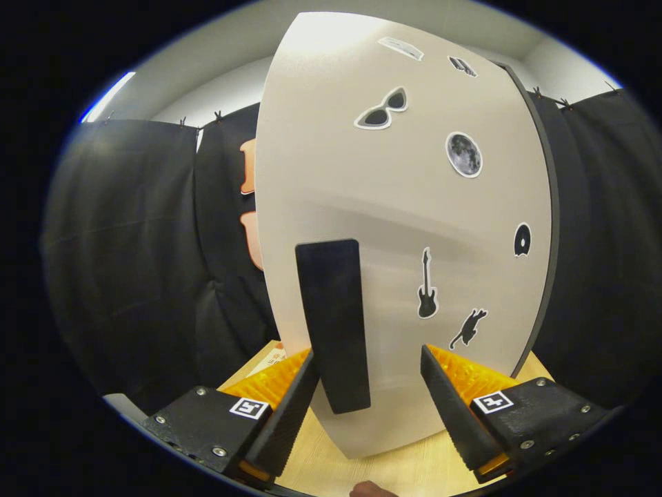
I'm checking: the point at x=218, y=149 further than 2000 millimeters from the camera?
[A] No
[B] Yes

A

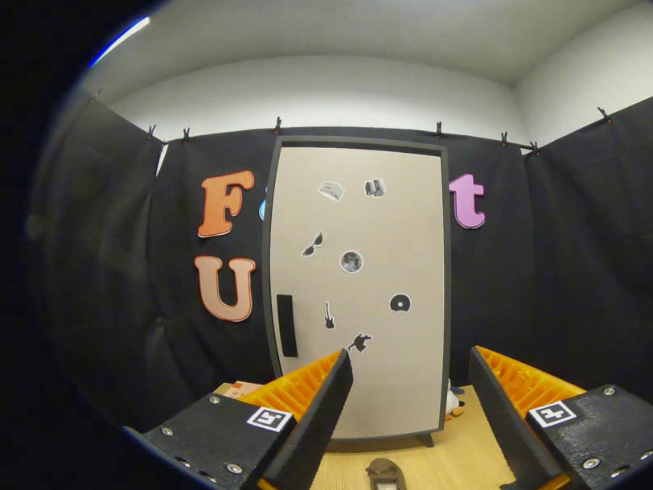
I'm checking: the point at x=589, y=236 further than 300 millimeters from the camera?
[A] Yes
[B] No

A

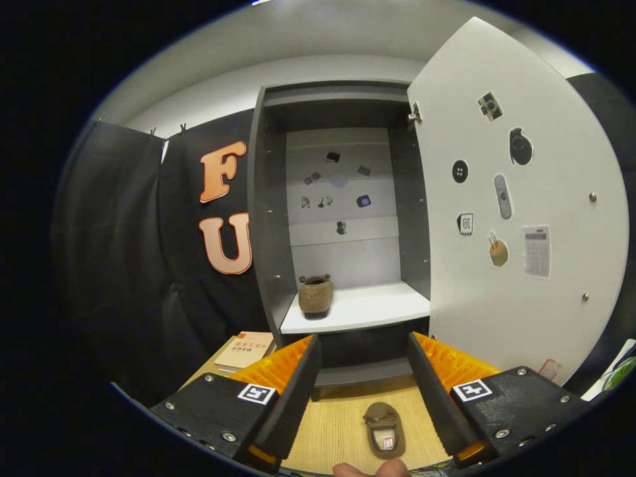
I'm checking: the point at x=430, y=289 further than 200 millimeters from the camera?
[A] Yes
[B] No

A

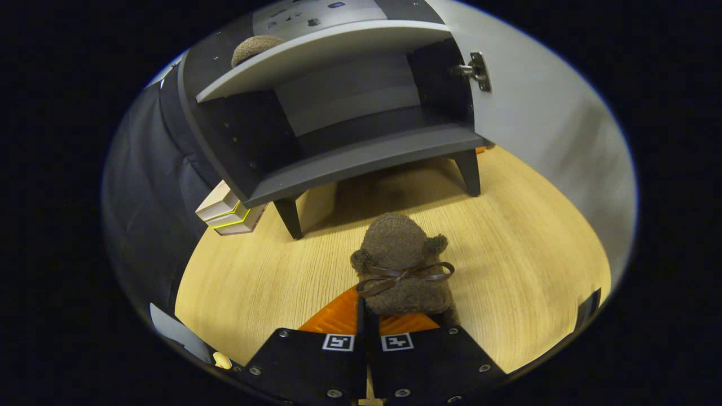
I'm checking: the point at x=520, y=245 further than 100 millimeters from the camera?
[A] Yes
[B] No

A

